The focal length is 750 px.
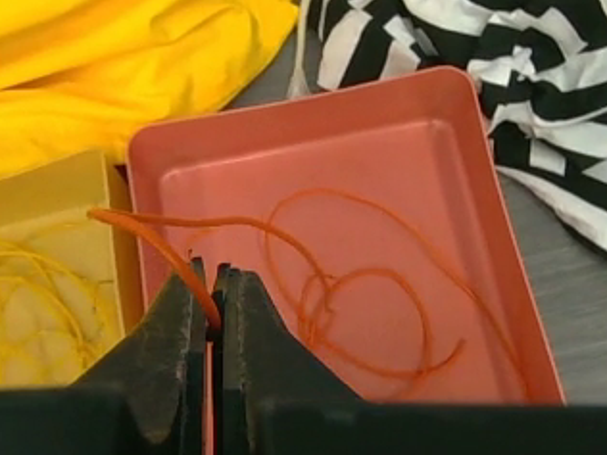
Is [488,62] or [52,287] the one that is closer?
[488,62]

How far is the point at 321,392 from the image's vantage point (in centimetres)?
8.4

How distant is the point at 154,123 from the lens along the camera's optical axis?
38.9 cm

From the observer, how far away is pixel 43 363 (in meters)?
0.416

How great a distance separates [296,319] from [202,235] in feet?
0.238

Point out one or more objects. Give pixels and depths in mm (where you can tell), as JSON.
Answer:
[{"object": "red tray", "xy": [289, 106], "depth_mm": 392}, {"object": "red strand", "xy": [177, 267]}]

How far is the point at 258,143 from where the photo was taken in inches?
16.99

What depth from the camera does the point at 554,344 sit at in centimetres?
40.5

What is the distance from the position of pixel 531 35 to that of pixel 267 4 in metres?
0.153

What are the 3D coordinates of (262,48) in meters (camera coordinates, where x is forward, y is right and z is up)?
(0.447, -0.025, 0.107)

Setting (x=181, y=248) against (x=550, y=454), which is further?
(x=181, y=248)

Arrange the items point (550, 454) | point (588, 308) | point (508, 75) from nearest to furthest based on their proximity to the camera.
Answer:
point (550, 454)
point (508, 75)
point (588, 308)

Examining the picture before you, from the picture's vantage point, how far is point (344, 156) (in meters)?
0.438

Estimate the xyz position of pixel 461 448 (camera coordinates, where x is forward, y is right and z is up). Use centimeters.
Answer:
(3.4, 0.7, -1.0)

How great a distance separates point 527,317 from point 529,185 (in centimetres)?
8.5

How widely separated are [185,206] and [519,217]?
7.38 inches

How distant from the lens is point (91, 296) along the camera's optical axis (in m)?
0.425

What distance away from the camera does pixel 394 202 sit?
43.0cm
